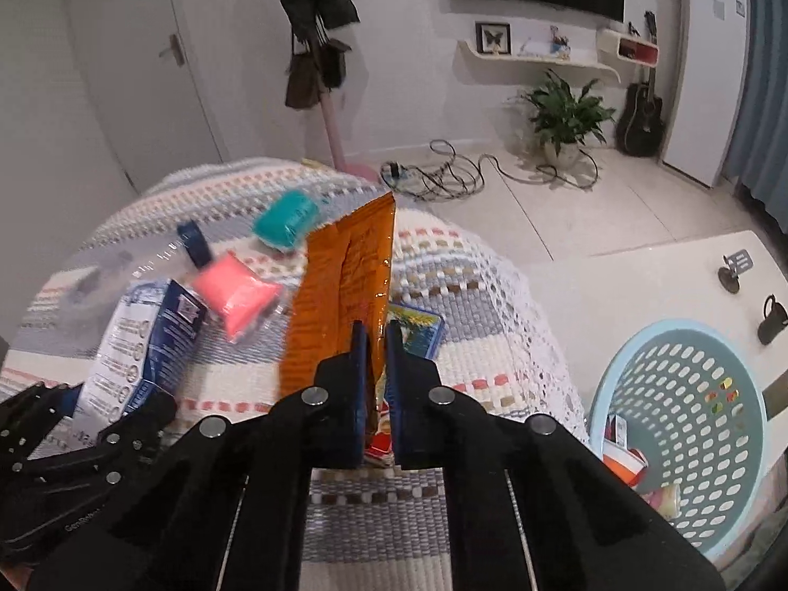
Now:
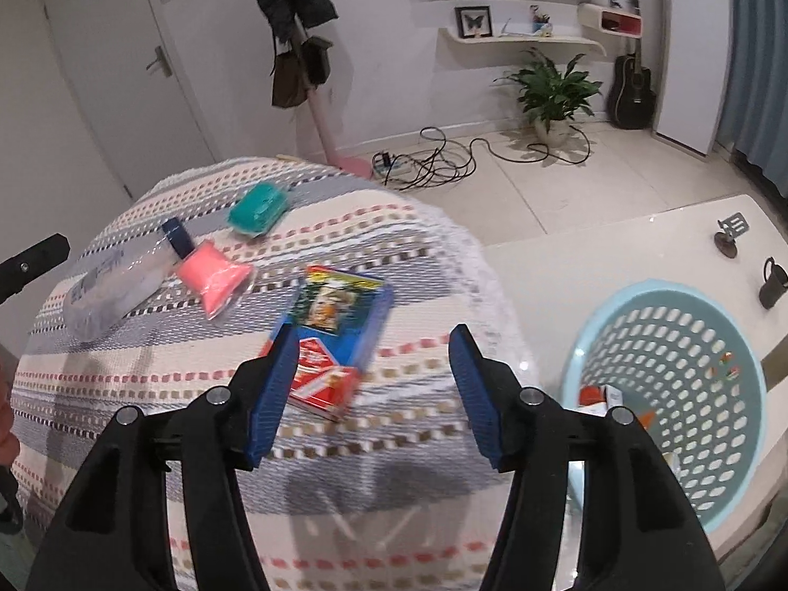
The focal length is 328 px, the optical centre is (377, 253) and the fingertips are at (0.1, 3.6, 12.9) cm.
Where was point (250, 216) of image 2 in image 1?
[280, 228]
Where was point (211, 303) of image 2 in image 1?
[234, 323]
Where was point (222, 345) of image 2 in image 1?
[246, 373]
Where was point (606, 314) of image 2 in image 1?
[631, 352]
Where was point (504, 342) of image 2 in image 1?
[554, 384]
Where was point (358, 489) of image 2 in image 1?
[409, 536]
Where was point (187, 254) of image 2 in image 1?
[204, 263]
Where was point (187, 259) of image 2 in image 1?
[205, 270]
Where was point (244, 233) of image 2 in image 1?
[272, 247]
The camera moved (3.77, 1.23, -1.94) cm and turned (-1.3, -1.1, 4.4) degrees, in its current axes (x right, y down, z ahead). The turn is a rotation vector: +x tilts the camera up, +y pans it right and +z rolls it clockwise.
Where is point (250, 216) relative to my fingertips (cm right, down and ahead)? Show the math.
Same point in image 1: (280, 228)
Lens distortion: too large to triangulate
Depth by eye ~ 26.8 cm
Right of the camera ~ -11.0 cm
Down from the camera ~ -3.3 cm
From the fingertips = (right, down, depth) - fingertips = (-11.0, -3.3, 26.8) - (0.1, 3.6, 12.9) = (-11.1, -6.9, 13.9) cm
Between the fingers? no
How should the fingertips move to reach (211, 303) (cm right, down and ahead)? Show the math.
Same point in image 1: (234, 323)
Lens distortion: too large to triangulate
Depth by eye ~ 22.3 cm
Right of the camera ~ -12.6 cm
Down from the camera ~ 3.8 cm
From the fingertips = (right, down, depth) - fingertips = (-12.6, 3.8, 22.3) - (0.1, 3.6, 12.9) = (-12.7, 0.2, 9.4) cm
Between the fingers? no
